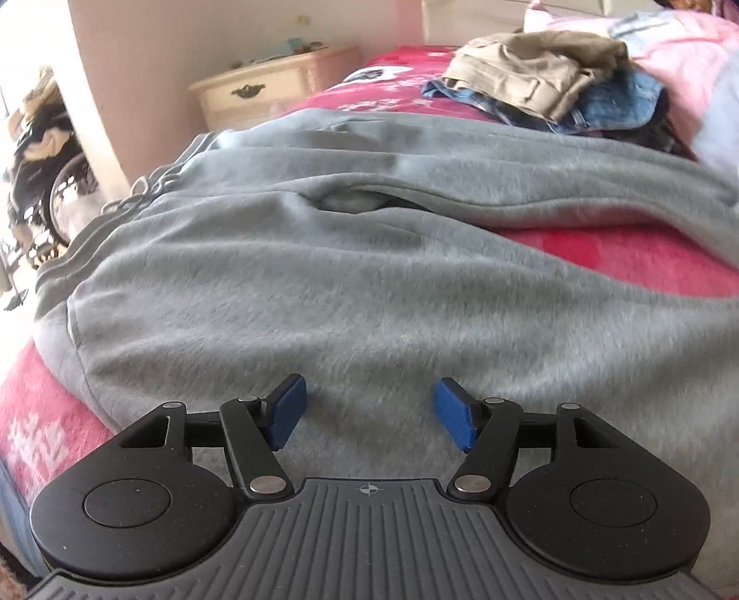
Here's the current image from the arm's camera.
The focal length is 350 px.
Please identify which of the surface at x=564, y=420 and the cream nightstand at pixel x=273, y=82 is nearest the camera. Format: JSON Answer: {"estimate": "surface at x=564, y=420"}
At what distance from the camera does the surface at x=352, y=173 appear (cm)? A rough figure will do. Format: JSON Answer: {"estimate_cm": 25}
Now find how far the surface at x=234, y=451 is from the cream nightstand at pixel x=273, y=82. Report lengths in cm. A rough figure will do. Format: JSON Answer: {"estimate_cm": 117}
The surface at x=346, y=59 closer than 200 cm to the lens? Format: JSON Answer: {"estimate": true}
